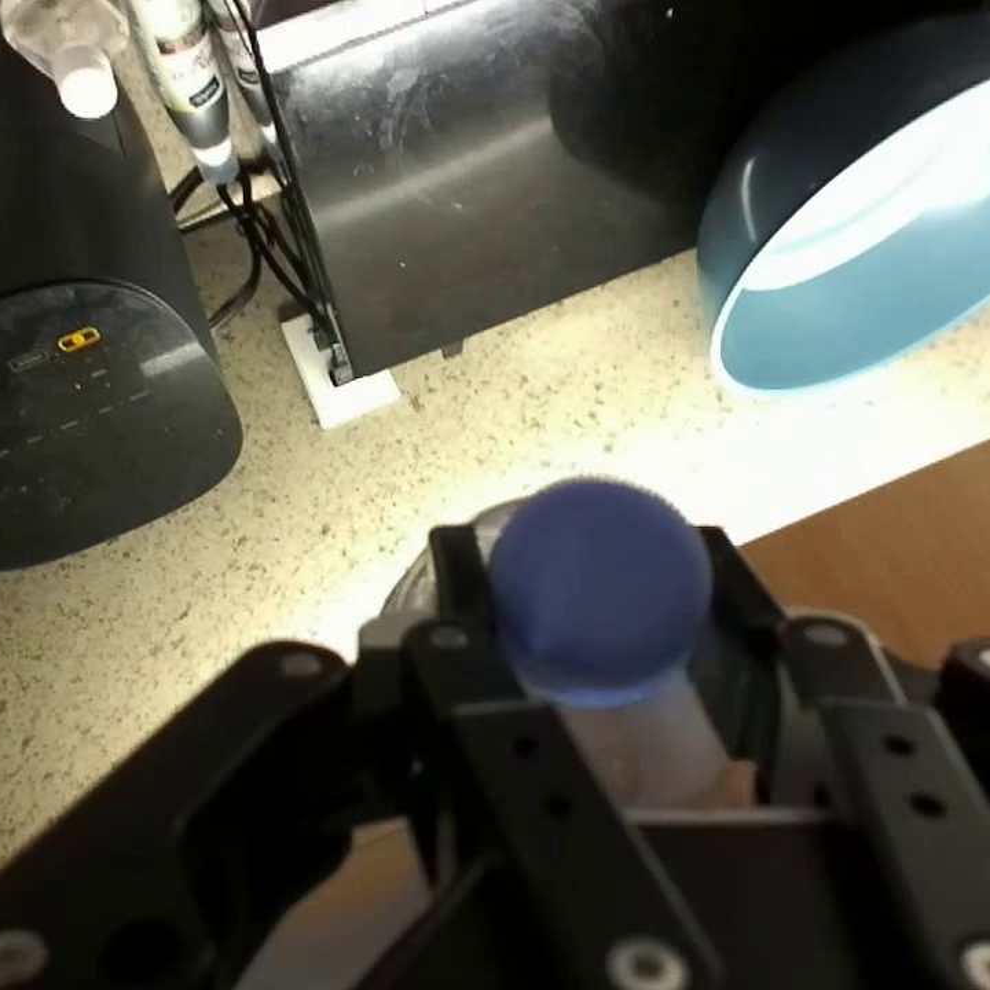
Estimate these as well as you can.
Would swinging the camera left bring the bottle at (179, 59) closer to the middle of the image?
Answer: yes
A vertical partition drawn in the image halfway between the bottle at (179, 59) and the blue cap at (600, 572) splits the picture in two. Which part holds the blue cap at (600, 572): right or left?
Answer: right
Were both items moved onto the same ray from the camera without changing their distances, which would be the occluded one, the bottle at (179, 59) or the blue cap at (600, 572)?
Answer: the bottle
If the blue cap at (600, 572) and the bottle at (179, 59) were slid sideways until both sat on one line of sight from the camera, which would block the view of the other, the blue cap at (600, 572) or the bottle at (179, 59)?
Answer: the blue cap
